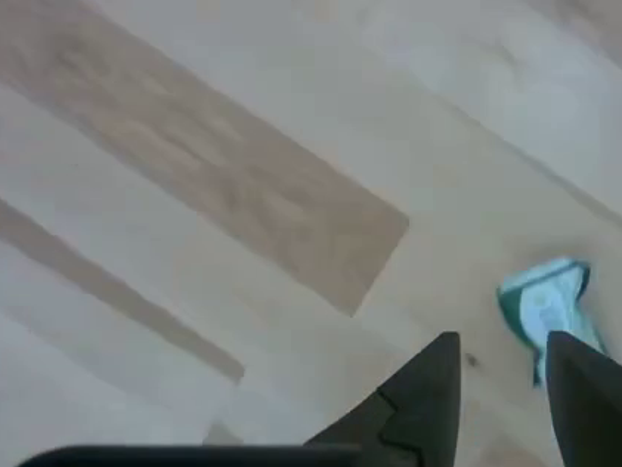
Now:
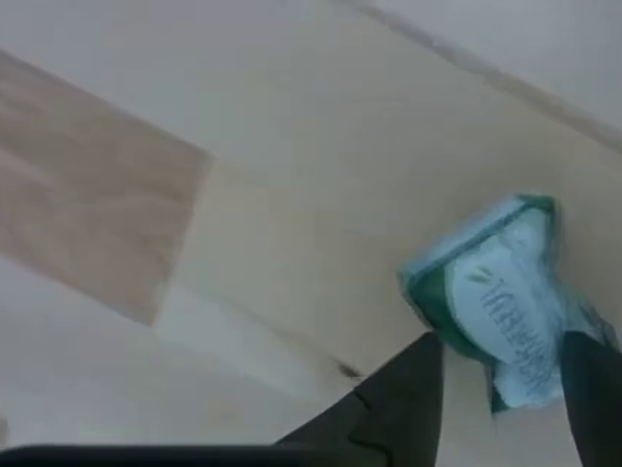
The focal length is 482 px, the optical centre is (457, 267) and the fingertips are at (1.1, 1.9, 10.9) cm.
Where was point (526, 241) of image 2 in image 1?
[569, 284]
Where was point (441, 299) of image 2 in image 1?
[515, 309]
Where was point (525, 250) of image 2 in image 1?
[567, 289]
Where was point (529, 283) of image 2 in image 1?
[566, 307]
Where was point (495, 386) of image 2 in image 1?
[536, 367]
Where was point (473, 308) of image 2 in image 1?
[532, 317]
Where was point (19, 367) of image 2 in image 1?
[265, 333]
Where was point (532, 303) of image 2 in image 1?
[566, 319]
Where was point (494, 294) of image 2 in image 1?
[546, 310]
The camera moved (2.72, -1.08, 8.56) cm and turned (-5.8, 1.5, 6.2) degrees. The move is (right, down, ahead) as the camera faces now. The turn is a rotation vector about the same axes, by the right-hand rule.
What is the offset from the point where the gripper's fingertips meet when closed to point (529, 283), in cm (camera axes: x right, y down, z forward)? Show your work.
In image 1: (566, 307)
Lens distortion: small
Corrected for the turn = (566, 307) rotated by (5.8, -1.5, -6.2) degrees = (554, 247)
Parallax in y = 247 - 283 = -36 px
Pixels from centre = 247 - 267 = -20 px
Depth = (focal length * move down - pixels from centre * move ahead) / parallax = (482 * (-1.08) - (-20) * 8.56) / (-36) = (-520.56 - (-171.2)) / (-36) = -349.36 / (-36) = 9.7 cm
Right of the camera = (x - centre x) * depth / focal length = (529 - 457) * 9.7 / 482 = 1.4 cm
Down from the camera = (y - centre y) * depth / focal length = (283 - 267) * 9.7 / 482 = 0.3 cm
Offset = (right, down, depth) - fingertips = (1.4, 0.3, 9.7) - (1.1, 1.9, 10.9) = (0.3, -1.6, -1.2) cm
If I closed now, would that point be between the fingertips? no
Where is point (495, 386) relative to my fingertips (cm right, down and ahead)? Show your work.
In image 1: (536, 367)
Lens distortion: small
Corrected for the turn = (536, 367) rotated by (5.8, -1.5, -6.2) degrees = (530, 309)
Parallax in y = 309 - 386 = -77 px
Pixels from centre = 309 - 267 = 42 px
Depth = (focal length * move down - pixels from centre * move ahead) / parallax = (482 * (-1.08) - 42 * 8.56) / (-77) = (-520.56 - 359.52) / (-77) = -880.08 / (-77) = 11.4 cm
Right of the camera = (x - centre x) * depth / focal length = (495 - 457) * 11.4 / 482 = 0.9 cm
Down from the camera = (y - centre y) * depth / focal length = (386 - 267) * 11.4 / 482 = 2.8 cm
Offset = (right, down, depth) - fingertips = (0.9, 2.8, 11.4) - (1.1, 1.9, 10.9) = (-0.2, 0.9, 0.5) cm
If I closed now, would that point be between the fingertips? maybe
